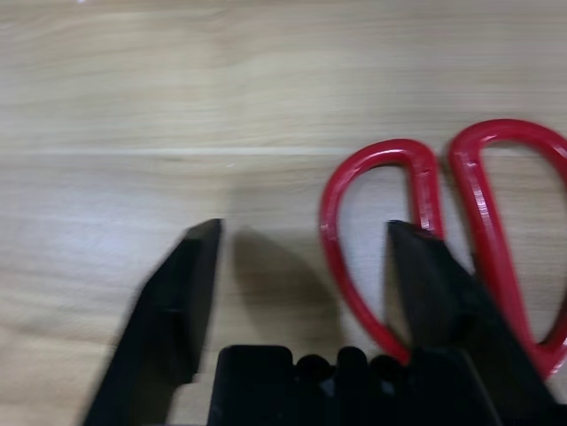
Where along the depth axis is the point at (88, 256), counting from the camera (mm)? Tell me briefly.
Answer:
The point at (88, 256) has a depth from the camera of 142 mm.
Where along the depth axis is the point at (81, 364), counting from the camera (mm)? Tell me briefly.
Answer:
The point at (81, 364) has a depth from the camera of 134 mm.
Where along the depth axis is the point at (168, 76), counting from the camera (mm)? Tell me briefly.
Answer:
The point at (168, 76) has a depth from the camera of 151 mm.
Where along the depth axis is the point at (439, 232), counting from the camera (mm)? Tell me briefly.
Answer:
The point at (439, 232) has a depth from the camera of 118 mm.
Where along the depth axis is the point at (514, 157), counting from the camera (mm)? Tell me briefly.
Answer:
The point at (514, 157) has a depth from the camera of 124 mm.
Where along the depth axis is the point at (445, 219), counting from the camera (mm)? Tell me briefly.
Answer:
The point at (445, 219) has a depth from the camera of 123 mm.
